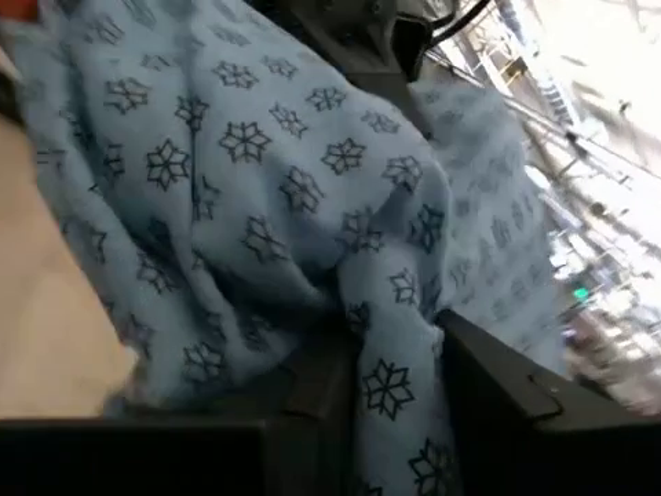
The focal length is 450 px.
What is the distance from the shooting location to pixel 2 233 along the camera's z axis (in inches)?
15.29

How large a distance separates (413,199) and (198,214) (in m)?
0.044

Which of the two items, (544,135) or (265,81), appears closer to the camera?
(265,81)

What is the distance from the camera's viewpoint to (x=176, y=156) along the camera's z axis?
9.3 cm

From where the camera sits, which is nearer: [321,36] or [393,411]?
[393,411]

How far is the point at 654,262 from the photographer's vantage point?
389.4 centimetres

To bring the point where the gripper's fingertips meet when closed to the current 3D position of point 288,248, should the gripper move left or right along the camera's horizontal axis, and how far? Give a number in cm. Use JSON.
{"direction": "left", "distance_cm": 2.3}

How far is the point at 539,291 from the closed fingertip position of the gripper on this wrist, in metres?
0.048

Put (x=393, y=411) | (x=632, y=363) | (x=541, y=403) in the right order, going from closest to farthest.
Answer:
(x=541, y=403) < (x=393, y=411) < (x=632, y=363)

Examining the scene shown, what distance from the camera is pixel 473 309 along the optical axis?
10.7cm

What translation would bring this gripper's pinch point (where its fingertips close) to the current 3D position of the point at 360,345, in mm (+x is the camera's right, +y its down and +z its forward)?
(-9, 0, -20)

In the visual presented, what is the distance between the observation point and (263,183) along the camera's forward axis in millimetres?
91

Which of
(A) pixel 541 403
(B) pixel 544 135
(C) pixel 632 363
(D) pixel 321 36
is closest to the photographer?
(A) pixel 541 403

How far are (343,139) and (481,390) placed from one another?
57 millimetres

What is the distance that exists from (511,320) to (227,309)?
2.87 inches

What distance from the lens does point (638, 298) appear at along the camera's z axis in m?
3.908

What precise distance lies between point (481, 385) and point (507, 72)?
17.270ft

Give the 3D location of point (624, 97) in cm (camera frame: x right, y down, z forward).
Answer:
(259.0, -132.9, 380.4)

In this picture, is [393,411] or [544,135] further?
[544,135]

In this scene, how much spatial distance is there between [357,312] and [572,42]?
487.2cm

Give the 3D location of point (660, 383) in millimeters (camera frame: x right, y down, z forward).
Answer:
(2867, 1180, 3721)

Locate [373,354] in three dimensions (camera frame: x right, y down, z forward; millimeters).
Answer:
(8, 21, 85)

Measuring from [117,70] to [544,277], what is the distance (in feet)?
0.398

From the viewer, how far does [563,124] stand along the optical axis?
4399mm

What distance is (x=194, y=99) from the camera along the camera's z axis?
97mm

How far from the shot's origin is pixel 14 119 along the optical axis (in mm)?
515

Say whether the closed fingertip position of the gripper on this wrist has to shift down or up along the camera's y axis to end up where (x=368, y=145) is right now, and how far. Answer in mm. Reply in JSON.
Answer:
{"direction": "up", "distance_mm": 41}
